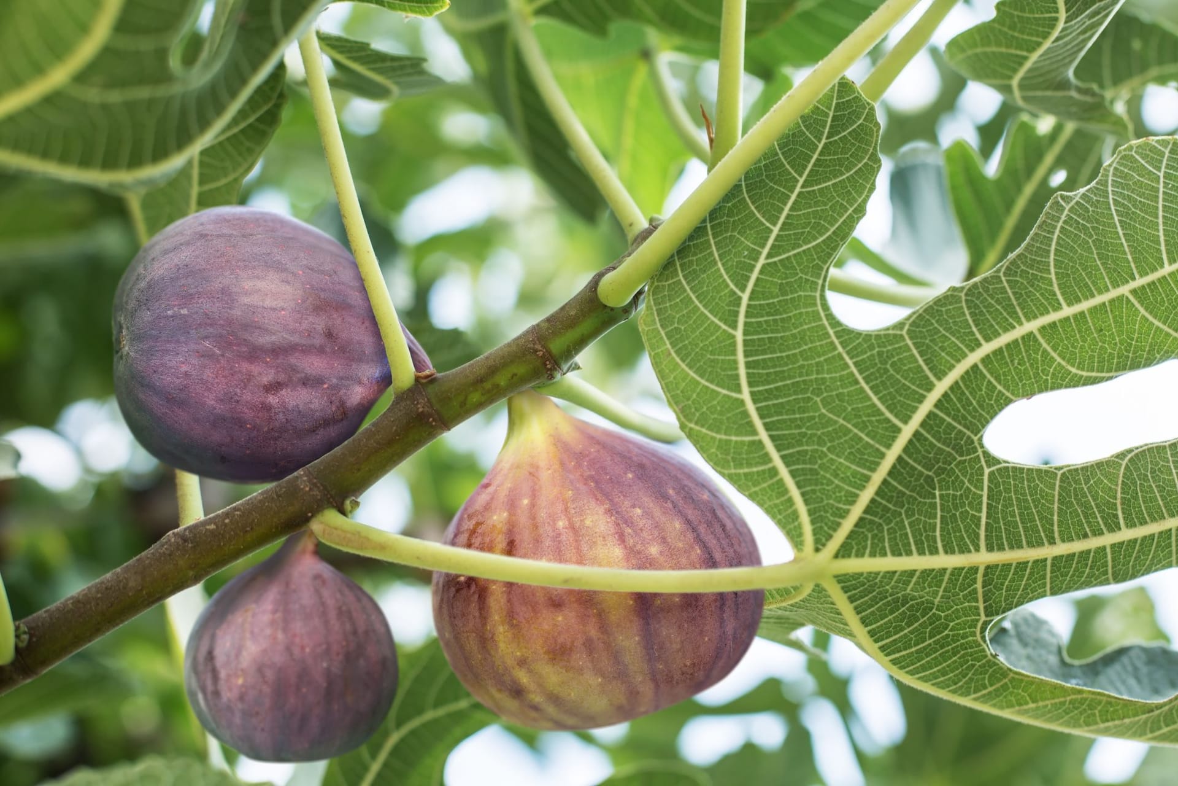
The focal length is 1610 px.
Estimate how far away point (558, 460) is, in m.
0.270
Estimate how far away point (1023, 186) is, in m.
0.362
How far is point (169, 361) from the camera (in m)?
0.263
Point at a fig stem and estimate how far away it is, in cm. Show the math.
Pixel: (551, 573)
Edge pixels: (318, 538), (820, 576)
Span in the image = sqrt((820 - 318)^2 + (576 - 538)^2) = 503 px
Physical span ≈ 7.7 cm
Distance from the camera = focal length * physical span / span in the image = 1610 * 7.7 / 503 = 24.6 cm
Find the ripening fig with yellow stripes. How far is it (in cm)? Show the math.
Pixel: (591, 528)
Edge pixels: (577, 420), (604, 724)
Span in the image = sqrt((604 - 577)^2 + (724 - 420)^2) = 305 px
Physical span ≈ 4.9 cm
Distance from the camera = focal length * physical span / span in the image = 1610 * 4.9 / 305 = 25.9 cm
